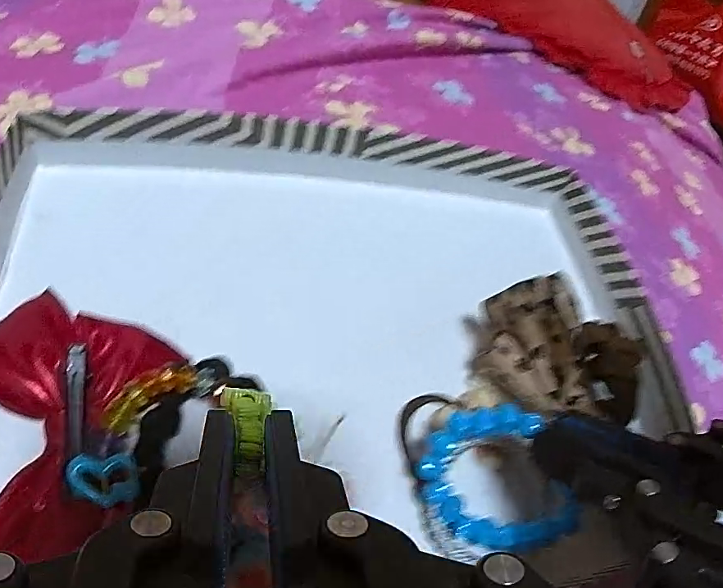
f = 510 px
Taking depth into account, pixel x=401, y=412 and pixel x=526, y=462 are 6 centimeters apart.
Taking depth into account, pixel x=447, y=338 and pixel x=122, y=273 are 15 centimeters apart.
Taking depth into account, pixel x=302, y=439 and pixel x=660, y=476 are 13 centimeters apart.
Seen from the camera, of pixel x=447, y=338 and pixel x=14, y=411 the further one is pixel x=447, y=338.
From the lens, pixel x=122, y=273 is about 20 centimeters away.
